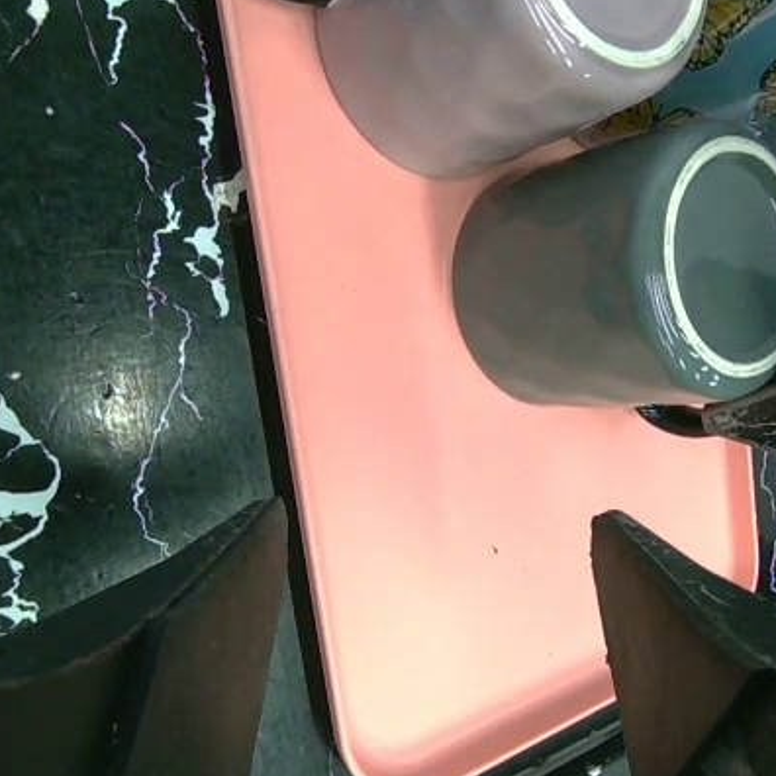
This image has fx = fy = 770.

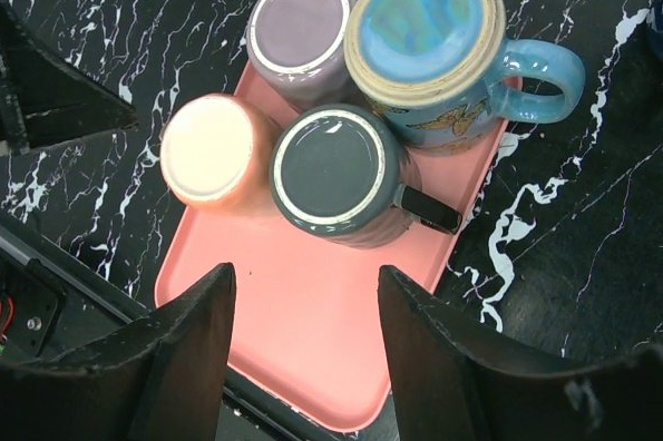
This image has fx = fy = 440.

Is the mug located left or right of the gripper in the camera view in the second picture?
right
